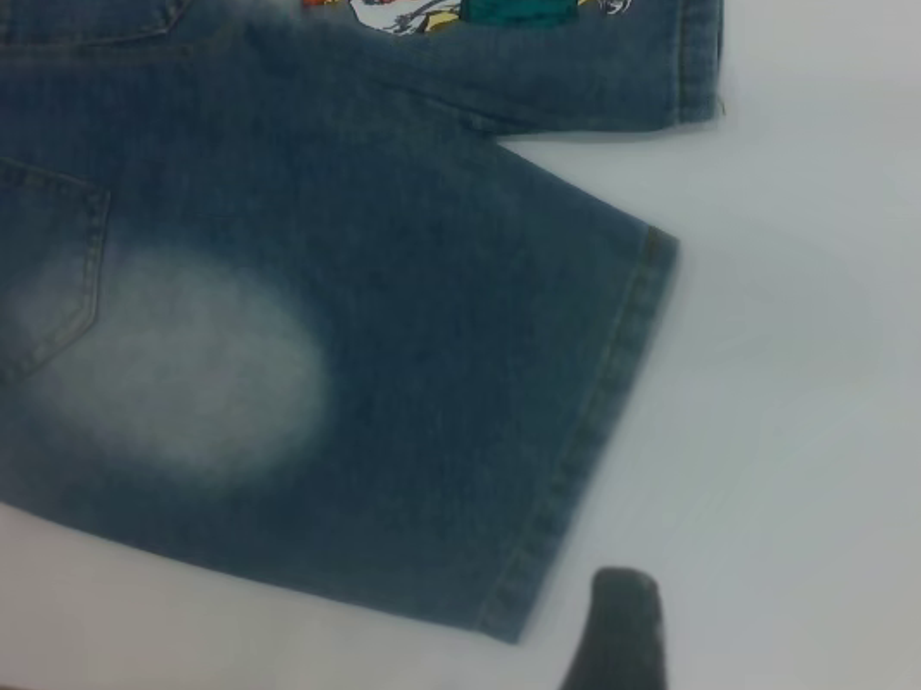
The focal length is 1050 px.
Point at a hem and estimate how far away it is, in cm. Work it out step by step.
Pixel: (504, 613)
Edge pixels: (494, 637), (672, 236)
Size in the image = sqrt((672 - 494)^2 + (637 - 236)^2) = 439 px
Physical size ≈ 18.2 cm
Depth = focal length * physical size / size in the image = 1050 * 18.2 / 439 = 43.5 cm
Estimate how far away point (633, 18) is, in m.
0.495
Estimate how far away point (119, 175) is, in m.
0.498
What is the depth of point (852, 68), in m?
0.468
